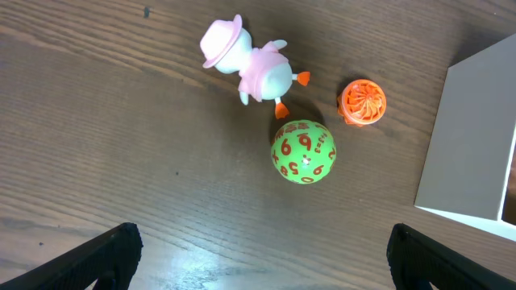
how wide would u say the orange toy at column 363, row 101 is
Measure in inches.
2.1 inches
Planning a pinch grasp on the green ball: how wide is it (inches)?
2.5 inches
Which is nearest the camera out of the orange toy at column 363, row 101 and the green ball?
The green ball
